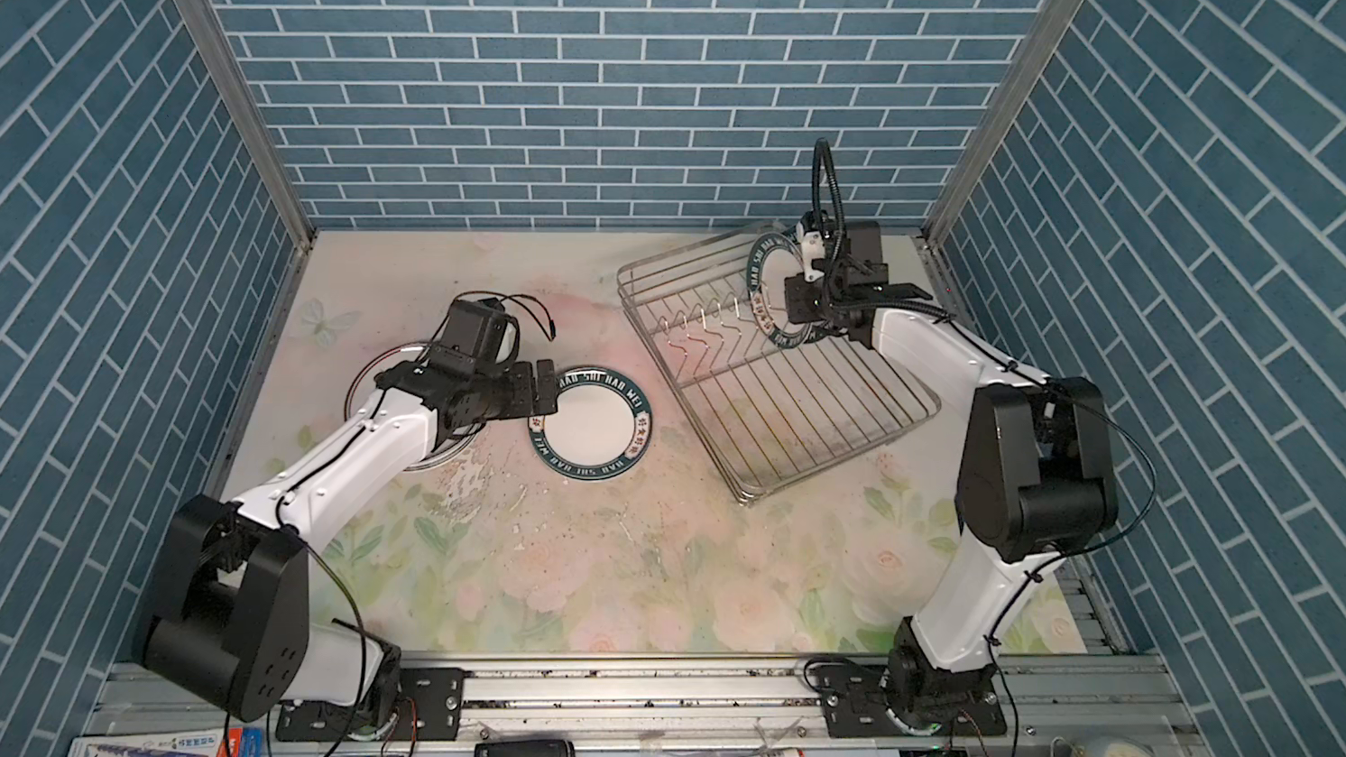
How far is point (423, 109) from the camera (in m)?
1.07
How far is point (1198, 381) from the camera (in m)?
0.73
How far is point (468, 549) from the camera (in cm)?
86.9
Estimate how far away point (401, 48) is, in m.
0.99
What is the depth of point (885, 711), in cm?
73.9
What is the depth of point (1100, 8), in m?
0.88
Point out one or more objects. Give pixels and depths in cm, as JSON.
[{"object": "black remote device", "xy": [515, 753], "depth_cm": 73.8}, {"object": "aluminium mounting rail", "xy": [1056, 702], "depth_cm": 76.8}]
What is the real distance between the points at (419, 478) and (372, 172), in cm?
55.2
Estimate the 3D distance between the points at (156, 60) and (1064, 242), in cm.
125.5
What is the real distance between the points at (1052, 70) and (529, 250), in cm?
86.7
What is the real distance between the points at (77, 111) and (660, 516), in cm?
84.1
